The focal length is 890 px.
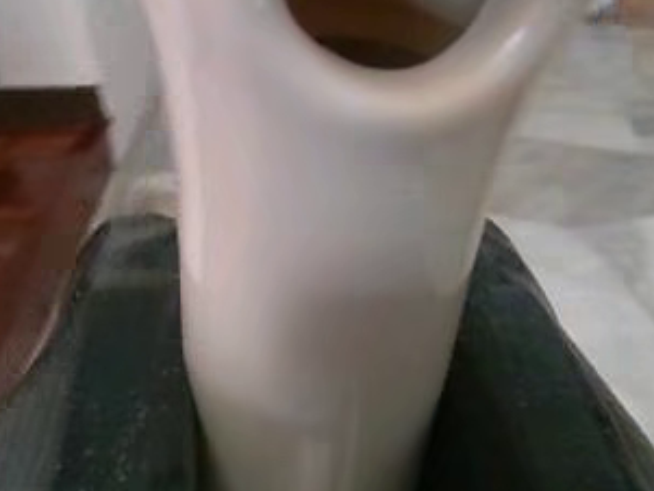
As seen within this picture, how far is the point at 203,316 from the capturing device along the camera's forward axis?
6.1 cm

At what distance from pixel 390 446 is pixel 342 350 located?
0.01m

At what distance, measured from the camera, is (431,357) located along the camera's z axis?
0.06 m

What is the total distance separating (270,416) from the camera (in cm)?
6.3

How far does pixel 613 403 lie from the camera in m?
0.08

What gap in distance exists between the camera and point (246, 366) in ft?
0.20

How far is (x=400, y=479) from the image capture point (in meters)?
0.07

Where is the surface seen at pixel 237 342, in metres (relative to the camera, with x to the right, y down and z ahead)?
(-0.006, 0.006, 0.060)

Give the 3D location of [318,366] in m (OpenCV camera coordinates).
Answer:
(-0.001, 0.008, 0.060)

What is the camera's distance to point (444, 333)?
6.3 centimetres

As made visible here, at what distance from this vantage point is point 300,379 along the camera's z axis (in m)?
0.06

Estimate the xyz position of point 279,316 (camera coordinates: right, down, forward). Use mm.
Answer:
(-3, 5, 58)

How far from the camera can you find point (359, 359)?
0.06 meters
